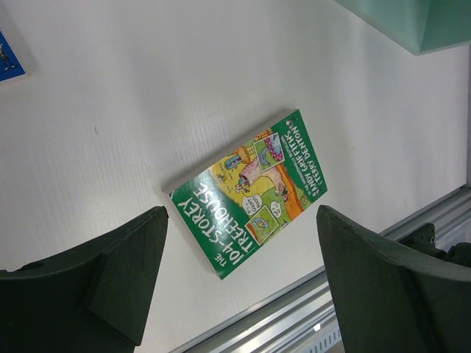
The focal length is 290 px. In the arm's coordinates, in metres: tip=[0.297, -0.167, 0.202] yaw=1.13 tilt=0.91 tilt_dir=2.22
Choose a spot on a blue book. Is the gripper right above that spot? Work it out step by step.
Blue book: pixel (13, 71)
Spot straight below the gripper: (154, 181)
Offset right in the image ≈ -0.113 m
Offset up in the image ≈ 0.097 m
Image right, in the arm's axes = (cos(yaw), sin(yaw)) = (cos(1.13), sin(1.13)) = (0.427, 0.904)
Image up, in the arm's axes = (-sin(yaw), cos(yaw)) = (-0.904, 0.427)
Move = offset right × image right + offset up × image up = -0.113 × (0.427, 0.904) + 0.097 × (-0.904, 0.427) = (-0.136, -0.061) m
Goal = tip + move = (0.297, -0.167) + (-0.136, -0.061) = (0.161, -0.228) m
Length of the move = √((-0.136)² + (-0.061)²) = 0.149 m
Lined up (within 0.02 m)? 0.149 ≥ 0.02, so no
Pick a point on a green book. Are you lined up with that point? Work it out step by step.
Green book: pixel (236, 202)
Spot straight below the gripper: (154, 181)
Offset right in the image ≈ 0.091 m
Offset up in the image ≈ -0.029 m
Image right, in the arm's axes = (cos(yaw), sin(yaw)) = (cos(1.13), sin(1.13)) = (0.427, 0.904)
Image up, in the arm's axes = (-sin(yaw), cos(yaw)) = (-0.904, 0.427)
Move = offset right × image right + offset up × image up = 0.091 × (0.427, 0.904) + (-0.029) × (-0.904, 0.427) = (0.065, 0.070) m
Goal = tip + move = (0.297, -0.167) + (0.065, 0.070) = (0.362, -0.097) m
Length of the move = √(0.065² + 0.070²) = 0.096 m
Lined up (within 0.02 m)? 0.096 ≥ 0.02, so no
